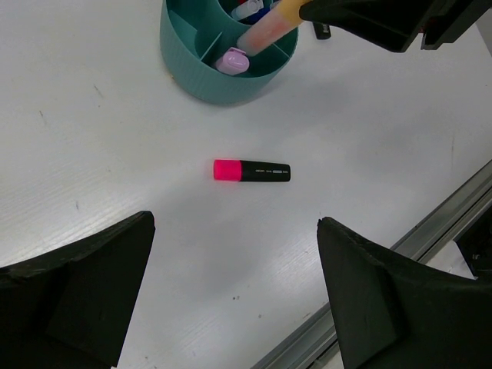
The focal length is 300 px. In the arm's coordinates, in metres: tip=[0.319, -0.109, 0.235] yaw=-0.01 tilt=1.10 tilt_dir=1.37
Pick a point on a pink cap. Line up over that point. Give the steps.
Pink cap: pixel (226, 169)
Going straight down, the gripper lands at: (176, 232)
Offset right in the image ≈ 0.055 m
Offset up in the image ≈ 0.078 m
Image right, in the arm's axes = (cos(yaw), sin(yaw)) = (cos(-0.01), sin(-0.01)) = (1.000, -0.010)
Image up, in the arm's axes = (-sin(yaw), cos(yaw)) = (0.010, 1.000)
Move = offset right * image right + offset up * image up = 0.055 * (1.000, -0.010) + 0.078 * (0.010, 1.000) = (0.056, 0.077) m
New position = tip + move = (0.319, -0.109) + (0.056, 0.077) = (0.375, -0.032) m
Length of the move = sqrt(0.056^2 + 0.077^2) = 0.095 m
Lined up to begin with (within 0.02 m)? 0.095 >= 0.02, so no
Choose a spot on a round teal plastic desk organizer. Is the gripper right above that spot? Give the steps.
Round teal plastic desk organizer: pixel (198, 31)
Going straight down, the gripper lands at: (176, 232)
Offset right in the image ≈ 0.008 m
Offset up in the image ≈ 0.229 m
Image right, in the arm's axes = (cos(yaw), sin(yaw)) = (cos(-0.01), sin(-0.01)) = (1.000, -0.010)
Image up, in the arm's axes = (-sin(yaw), cos(yaw)) = (0.010, 1.000)
Move = offset right * image right + offset up * image up = 0.008 * (1.000, -0.010) + 0.229 * (0.010, 1.000) = (0.010, 0.229) m
New position = tip + move = (0.319, -0.109) + (0.010, 0.229) = (0.329, 0.120) m
Length of the move = sqrt(0.010^2 + 0.229^2) = 0.229 m
Lined up (within 0.02 m)? 0.229 >= 0.02, so no
